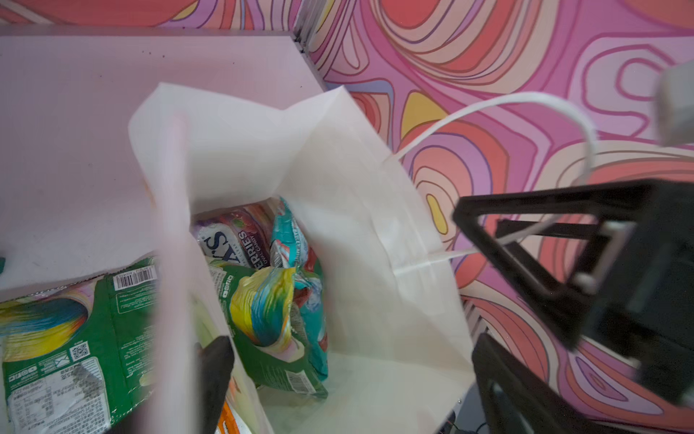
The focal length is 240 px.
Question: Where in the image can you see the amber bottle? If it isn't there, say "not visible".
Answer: not visible

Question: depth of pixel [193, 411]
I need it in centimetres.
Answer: 7.4

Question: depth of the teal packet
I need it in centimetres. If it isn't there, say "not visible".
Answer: 25.7

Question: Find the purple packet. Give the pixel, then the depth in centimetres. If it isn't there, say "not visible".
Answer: [232, 240], 26.4 centimeters

